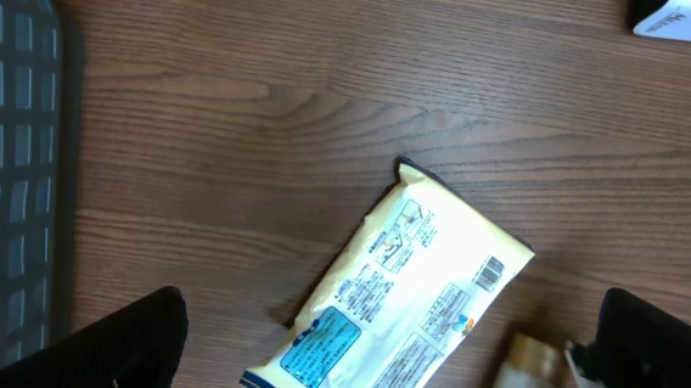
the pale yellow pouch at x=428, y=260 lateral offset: 1.4 inches right
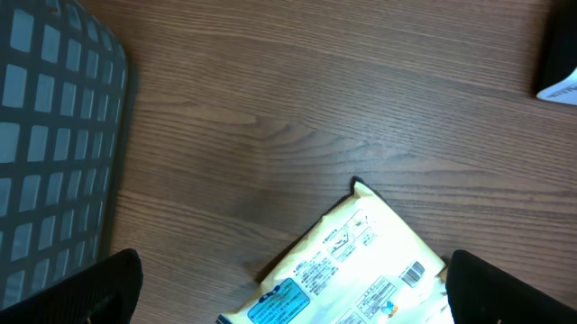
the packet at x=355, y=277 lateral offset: 2.8 inches right
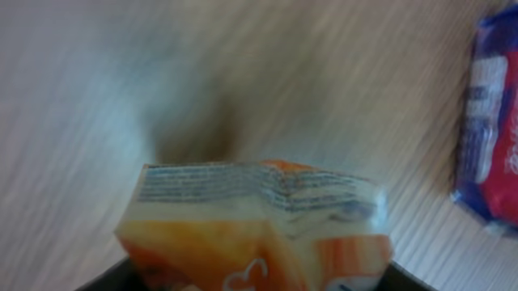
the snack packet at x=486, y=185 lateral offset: 5.9 inches right
